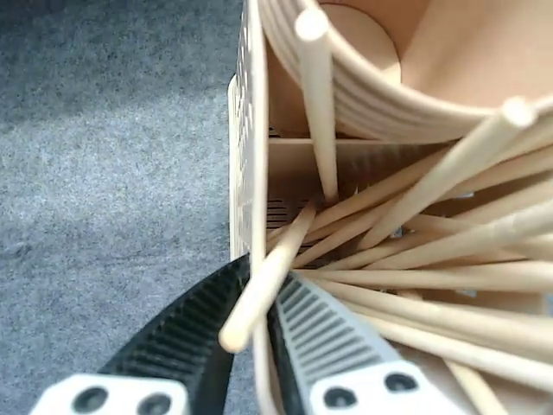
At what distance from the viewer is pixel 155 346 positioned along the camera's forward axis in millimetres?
90

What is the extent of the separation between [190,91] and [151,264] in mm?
123

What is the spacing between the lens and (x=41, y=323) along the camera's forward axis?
0.286 meters

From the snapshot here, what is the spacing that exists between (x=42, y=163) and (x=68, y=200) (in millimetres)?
32

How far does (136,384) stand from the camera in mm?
75

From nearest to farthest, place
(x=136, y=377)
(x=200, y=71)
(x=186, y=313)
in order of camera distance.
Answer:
(x=136, y=377), (x=186, y=313), (x=200, y=71)

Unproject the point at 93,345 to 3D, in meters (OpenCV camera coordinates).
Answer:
(-0.132, 0.100, 0.283)

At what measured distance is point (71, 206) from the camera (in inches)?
10.94

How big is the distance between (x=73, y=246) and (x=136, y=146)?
8.6cm

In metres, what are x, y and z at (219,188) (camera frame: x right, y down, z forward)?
(-0.039, -0.012, 0.267)

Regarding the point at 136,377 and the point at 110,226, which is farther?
the point at 110,226

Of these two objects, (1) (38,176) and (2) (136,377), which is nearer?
(2) (136,377)

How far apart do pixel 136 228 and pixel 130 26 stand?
0.452 feet

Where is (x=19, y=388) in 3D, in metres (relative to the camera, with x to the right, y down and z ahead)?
(-0.193, 0.136, 0.291)

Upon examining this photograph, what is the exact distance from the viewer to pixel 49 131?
276 millimetres

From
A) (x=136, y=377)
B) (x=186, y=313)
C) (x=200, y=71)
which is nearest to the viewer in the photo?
(x=136, y=377)

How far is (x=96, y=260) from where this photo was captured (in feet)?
0.914

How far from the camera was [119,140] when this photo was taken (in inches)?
10.68

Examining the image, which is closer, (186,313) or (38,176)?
(186,313)

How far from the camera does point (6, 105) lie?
0.278 meters

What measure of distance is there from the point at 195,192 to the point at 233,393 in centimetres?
14.4

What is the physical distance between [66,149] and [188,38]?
0.377 ft

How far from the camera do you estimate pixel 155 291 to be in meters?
0.276
